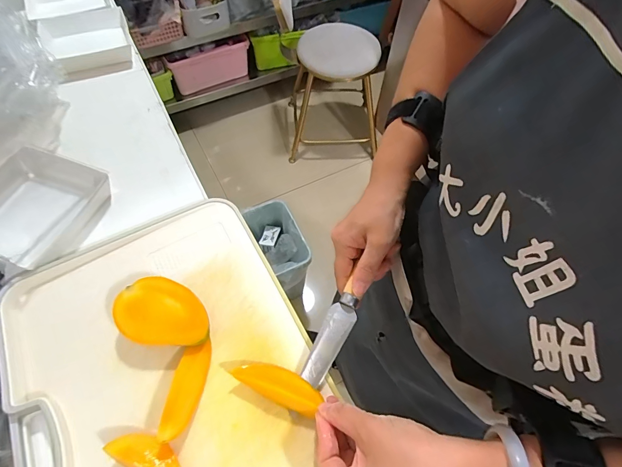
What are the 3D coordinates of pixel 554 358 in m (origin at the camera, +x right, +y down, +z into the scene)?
(0.141, 0.072, 0.201)

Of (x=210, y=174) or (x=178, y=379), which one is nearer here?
(x=178, y=379)

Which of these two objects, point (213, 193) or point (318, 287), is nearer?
point (318, 287)

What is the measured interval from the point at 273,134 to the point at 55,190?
1651mm

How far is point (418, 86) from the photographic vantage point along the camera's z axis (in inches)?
13.83

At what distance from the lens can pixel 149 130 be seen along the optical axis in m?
0.53

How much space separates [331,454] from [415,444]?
6.9 cm

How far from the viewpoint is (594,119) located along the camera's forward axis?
7.01 inches

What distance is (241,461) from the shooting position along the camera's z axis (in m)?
0.30

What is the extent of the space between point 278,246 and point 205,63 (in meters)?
0.99

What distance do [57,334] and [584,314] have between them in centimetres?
44.9

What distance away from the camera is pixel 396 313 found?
397 millimetres

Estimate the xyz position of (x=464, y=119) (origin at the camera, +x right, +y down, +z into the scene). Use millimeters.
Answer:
(108, -80, 244)

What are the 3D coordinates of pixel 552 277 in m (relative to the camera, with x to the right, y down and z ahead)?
(0.145, 0.026, 0.209)

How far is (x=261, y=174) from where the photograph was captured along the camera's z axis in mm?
2118

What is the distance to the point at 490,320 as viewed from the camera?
0.772 feet

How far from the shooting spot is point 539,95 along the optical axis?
0.20 m

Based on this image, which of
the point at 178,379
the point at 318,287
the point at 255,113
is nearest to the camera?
the point at 178,379

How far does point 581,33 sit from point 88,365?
457mm

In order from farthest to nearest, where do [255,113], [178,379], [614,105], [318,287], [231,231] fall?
[255,113] → [318,287] → [231,231] → [178,379] → [614,105]

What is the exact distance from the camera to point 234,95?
1.81 metres

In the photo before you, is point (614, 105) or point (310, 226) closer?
point (614, 105)

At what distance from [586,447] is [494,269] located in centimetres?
13.3
